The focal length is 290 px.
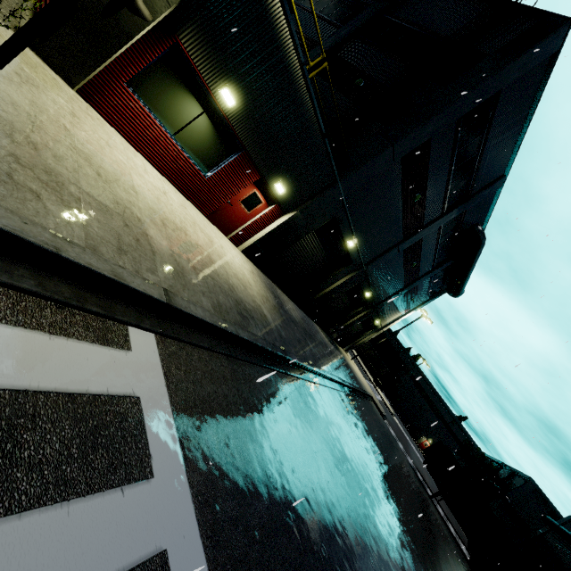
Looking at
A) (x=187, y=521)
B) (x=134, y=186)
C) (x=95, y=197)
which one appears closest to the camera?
(x=187, y=521)

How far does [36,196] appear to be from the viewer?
3201 millimetres

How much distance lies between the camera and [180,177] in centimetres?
873

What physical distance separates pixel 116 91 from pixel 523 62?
1429cm

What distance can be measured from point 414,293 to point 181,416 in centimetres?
2791

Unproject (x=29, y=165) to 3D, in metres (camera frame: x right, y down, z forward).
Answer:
(-3.06, -1.44, 3.42)

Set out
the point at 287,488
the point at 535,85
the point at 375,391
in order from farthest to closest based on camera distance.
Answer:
the point at 375,391 → the point at 535,85 → the point at 287,488

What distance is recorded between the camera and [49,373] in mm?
2479

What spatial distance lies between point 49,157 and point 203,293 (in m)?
3.15

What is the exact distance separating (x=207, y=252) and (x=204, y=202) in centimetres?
288

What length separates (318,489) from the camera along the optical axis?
5863 millimetres

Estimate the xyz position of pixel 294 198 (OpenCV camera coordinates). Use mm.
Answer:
(375, -3480, 11422)

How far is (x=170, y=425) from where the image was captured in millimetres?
3359

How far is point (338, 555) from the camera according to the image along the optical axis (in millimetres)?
5035

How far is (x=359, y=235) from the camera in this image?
15586 mm

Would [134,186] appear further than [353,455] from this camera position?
No

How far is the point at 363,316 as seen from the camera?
25.6m

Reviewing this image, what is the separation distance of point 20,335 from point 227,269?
6224 millimetres

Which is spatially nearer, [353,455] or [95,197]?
[95,197]

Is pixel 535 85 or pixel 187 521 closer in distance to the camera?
pixel 187 521

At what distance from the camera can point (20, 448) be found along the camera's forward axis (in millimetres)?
2006

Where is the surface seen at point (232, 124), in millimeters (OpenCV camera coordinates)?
(-1522, -4618, 8188)

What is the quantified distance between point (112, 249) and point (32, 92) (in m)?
3.06
